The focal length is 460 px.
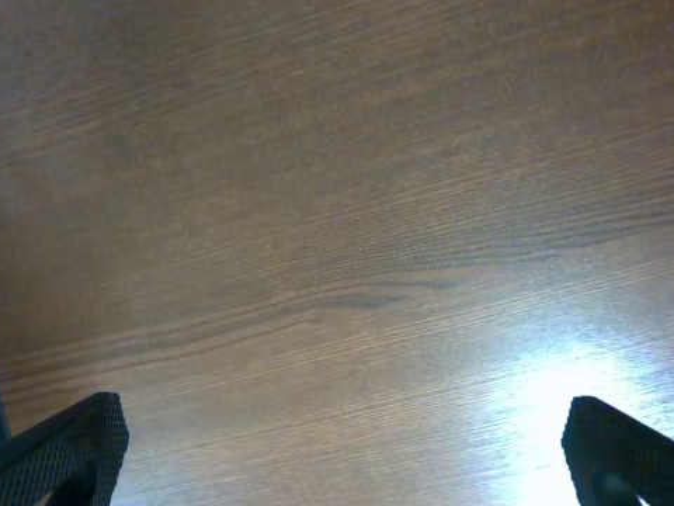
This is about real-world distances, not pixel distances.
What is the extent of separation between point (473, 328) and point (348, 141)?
159mm

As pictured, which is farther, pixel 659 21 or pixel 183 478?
pixel 183 478

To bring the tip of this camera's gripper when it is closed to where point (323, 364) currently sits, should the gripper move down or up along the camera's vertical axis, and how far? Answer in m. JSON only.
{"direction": "down", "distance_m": 0.047}

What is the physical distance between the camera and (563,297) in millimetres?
317

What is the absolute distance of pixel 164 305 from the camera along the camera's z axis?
1.111 ft

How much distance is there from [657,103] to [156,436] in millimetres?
431

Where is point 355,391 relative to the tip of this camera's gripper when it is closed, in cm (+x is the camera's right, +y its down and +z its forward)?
(1.3, 6.8, 24.2)

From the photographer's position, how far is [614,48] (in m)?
0.294

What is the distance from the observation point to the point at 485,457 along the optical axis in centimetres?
33.7

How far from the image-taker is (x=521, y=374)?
0.326 metres

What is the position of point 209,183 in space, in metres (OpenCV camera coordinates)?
(-0.090, -0.049, 0.324)

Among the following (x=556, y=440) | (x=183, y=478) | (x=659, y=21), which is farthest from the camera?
(x=183, y=478)

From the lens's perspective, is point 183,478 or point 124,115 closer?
point 124,115

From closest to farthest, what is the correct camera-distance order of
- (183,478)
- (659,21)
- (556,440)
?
1. (659,21)
2. (556,440)
3. (183,478)

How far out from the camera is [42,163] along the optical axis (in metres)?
0.331

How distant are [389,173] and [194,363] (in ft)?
0.657

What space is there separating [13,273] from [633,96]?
0.459 meters

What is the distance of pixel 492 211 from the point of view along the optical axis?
313 millimetres

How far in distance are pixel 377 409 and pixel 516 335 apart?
0.376ft

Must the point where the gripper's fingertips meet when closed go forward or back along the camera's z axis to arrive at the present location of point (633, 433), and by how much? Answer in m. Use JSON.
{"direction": "back", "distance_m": 0.021}

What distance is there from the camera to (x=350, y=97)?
310 mm

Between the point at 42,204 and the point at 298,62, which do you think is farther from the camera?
the point at 42,204

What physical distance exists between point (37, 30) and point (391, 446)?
1.288ft

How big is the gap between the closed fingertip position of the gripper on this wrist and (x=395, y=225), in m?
0.234

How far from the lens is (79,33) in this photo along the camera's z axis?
0.317 m

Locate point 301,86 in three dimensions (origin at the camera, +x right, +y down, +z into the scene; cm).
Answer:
(-2.4, -11.4, 31.1)

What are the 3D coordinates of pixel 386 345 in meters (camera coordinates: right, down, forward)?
(0.036, 0.067, 0.330)
